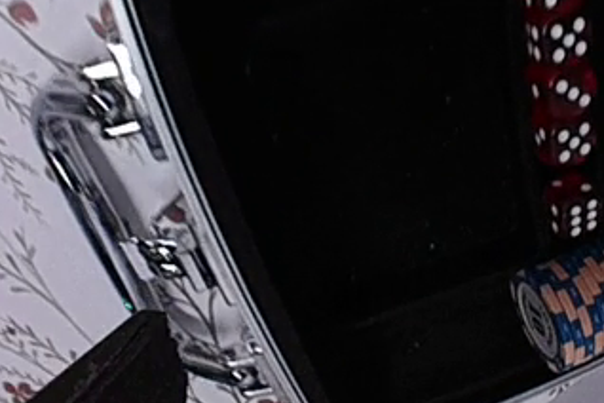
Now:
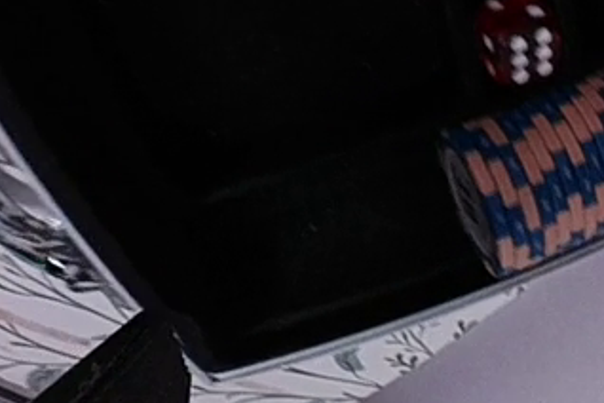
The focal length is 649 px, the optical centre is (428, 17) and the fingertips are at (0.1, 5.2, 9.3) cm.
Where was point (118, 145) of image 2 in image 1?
[303, 283]
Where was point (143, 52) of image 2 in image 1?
[313, 218]
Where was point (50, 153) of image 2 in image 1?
[269, 283]
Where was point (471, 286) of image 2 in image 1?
[534, 382]
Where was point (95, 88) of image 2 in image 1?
[291, 242]
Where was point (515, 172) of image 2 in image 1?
[574, 297]
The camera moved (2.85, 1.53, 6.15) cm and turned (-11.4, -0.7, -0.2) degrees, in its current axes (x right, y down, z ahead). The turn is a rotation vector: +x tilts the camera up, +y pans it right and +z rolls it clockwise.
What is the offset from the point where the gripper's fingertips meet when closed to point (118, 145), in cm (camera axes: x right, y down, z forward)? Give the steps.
Match in image 1: (303, 283)
Lens distortion: too large to triangulate
Depth ≈ 11.4 cm
Right of the camera ≈ -6.0 cm
Down from the camera ≈ 2.5 cm
From the fingertips = (right, down, depth) − fingertips = (-6.0, 2.5, 11.4) − (0.1, 5.2, 9.3) = (-6.1, -2.7, 2.1) cm
If I closed now, would that point be between the fingertips? no
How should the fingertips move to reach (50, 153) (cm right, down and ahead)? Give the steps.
Match in image 1: (269, 283)
Lens distortion: too large to triangulate
Depth ≈ 9.6 cm
Right of the camera ≈ -6.4 cm
Down from the camera ≈ 2.3 cm
From the fingertips = (right, down, depth) − fingertips = (-6.4, 2.3, 9.6) − (0.1, 5.2, 9.3) = (-6.5, -2.9, 0.3) cm
If I closed now, would that point be between the fingertips? no
